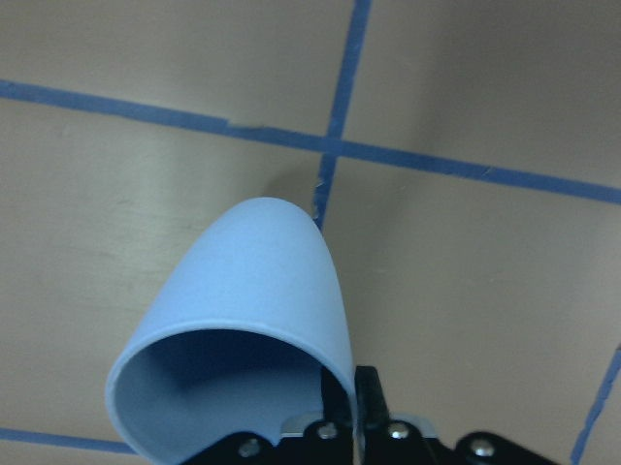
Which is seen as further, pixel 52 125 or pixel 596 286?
pixel 596 286

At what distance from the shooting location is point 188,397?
0.169 meters

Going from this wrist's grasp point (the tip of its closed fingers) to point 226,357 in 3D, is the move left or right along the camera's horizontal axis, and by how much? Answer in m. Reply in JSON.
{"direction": "left", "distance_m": 0.049}

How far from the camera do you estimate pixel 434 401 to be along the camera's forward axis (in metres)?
0.336

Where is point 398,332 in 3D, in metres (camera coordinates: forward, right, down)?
(0.318, 0.059, 0.072)

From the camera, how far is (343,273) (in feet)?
0.995

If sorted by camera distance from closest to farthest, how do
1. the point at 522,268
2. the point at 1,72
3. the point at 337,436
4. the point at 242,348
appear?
the point at 337,436, the point at 242,348, the point at 1,72, the point at 522,268

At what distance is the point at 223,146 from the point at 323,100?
67mm

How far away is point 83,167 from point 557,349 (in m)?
0.348

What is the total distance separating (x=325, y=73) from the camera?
0.874 ft

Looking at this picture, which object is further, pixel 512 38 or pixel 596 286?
pixel 596 286

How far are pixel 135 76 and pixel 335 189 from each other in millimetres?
136

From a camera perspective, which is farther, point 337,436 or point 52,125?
point 52,125

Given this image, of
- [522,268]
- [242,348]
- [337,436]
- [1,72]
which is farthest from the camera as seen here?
[522,268]

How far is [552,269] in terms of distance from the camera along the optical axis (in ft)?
1.020

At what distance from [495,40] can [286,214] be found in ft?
0.578

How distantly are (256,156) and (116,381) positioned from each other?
172mm

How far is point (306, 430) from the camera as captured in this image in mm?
115

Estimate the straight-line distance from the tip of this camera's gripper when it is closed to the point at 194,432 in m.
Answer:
0.057

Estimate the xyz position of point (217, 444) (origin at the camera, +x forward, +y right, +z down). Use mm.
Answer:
(107, -23, 51)

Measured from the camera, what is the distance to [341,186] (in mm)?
286

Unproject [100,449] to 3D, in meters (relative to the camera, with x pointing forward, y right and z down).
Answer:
(0.331, -0.159, 0.162)

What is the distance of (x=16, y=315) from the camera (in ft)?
0.976

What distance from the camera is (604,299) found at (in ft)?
1.050

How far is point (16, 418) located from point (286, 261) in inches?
11.30

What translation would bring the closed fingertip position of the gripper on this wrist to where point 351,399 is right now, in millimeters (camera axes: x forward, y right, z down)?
(-25, -1, -8)

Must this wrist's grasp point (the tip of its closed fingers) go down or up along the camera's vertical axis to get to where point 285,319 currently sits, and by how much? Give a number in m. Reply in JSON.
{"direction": "up", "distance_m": 0.033}
